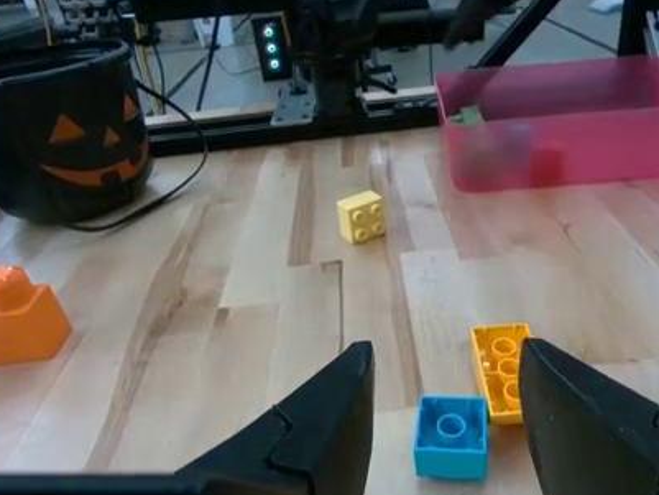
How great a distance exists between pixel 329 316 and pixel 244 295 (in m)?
0.07

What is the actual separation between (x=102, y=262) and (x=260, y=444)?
1.424 ft

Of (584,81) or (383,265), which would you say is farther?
(584,81)

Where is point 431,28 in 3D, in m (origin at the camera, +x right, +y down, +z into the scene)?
(0.196, -0.416, 1.010)

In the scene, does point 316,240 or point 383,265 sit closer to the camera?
point 383,265

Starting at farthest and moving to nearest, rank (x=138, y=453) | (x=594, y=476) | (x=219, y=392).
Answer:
(x=219, y=392)
(x=138, y=453)
(x=594, y=476)

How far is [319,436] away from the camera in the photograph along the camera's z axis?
66 mm

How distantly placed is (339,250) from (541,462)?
1.115 feet

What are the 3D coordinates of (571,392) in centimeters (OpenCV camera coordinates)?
(3.7, 2.2, 7.6)

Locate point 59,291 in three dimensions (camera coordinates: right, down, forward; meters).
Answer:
(-0.201, 0.034, 0.430)

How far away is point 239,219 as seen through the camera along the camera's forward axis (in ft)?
1.63

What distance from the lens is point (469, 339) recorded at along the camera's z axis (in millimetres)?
312

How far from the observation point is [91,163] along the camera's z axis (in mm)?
504

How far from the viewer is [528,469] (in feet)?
0.76

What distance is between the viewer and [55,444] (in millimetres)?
295

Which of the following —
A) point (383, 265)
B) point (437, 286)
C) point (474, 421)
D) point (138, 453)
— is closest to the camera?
point (474, 421)

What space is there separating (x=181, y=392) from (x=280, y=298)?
95 millimetres

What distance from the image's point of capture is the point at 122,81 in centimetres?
51.6

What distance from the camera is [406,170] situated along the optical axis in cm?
54.1

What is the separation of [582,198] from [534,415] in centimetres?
40.0

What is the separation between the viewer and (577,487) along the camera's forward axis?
0.242 ft

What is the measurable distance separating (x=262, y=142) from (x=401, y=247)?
0.992 ft

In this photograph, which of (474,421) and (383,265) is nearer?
(474,421)
